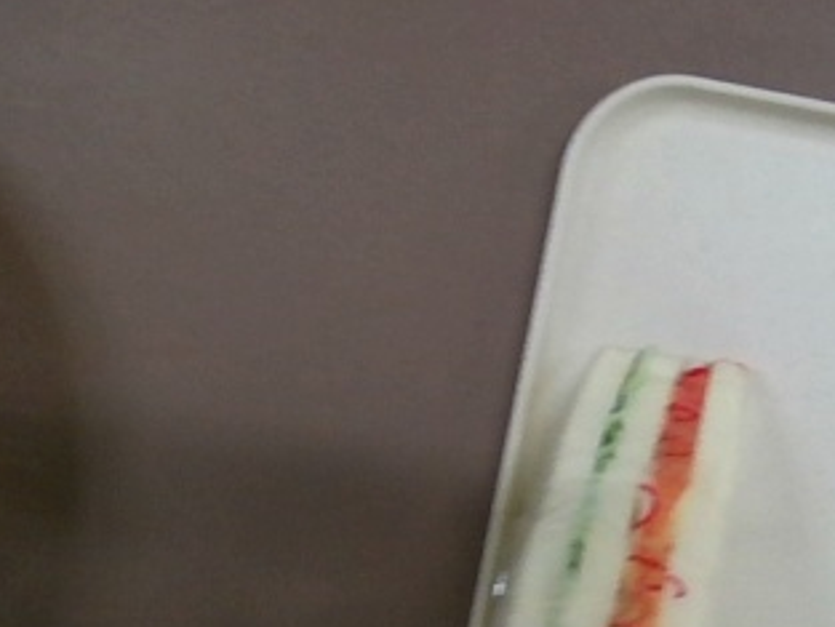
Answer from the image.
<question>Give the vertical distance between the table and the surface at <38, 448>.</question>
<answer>It's 0 mm up.</answer>
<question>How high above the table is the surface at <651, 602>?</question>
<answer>Its height is 67 mm.</answer>
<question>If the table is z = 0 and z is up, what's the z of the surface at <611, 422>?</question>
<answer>Its height is 20 mm.</answer>
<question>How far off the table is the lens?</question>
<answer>It's 338 mm up.</answer>
